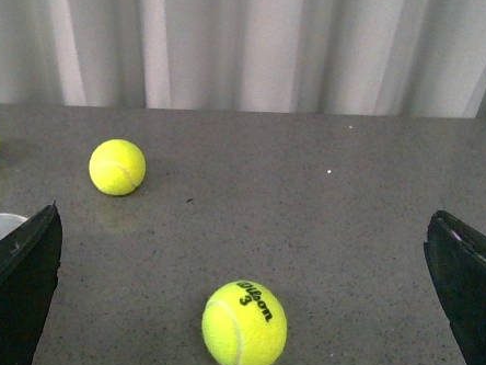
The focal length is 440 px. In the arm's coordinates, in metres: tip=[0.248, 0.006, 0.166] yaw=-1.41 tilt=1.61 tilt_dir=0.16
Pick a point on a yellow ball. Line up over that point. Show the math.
Yellow ball: pixel (244, 327)
Spot straight below the gripper: below the picture
Error right in the picture ≈ 0.020 m
Error up in the picture ≈ 0.137 m
Picture right, in the arm's axes = (cos(yaw), sin(yaw)) = (cos(-1.41), sin(-1.41)) = (0.160, -0.987)
Picture up, in the arm's axes = (-sin(yaw), cos(yaw)) = (0.987, 0.160)
Move = error right × picture right + error up × picture up = 0.020 × (0.160, -0.987) + 0.137 × (0.987, 0.160) = (0.138, 0.002) m
Target = tip + move = (0.248, 0.006) + (0.138, 0.002) = (0.386, 0.008) m
Distance to move = √(0.138² + 0.002²) = 0.138 m
Lined up before moving (within 0.02 m)? 0.138 ≥ 0.02, so no
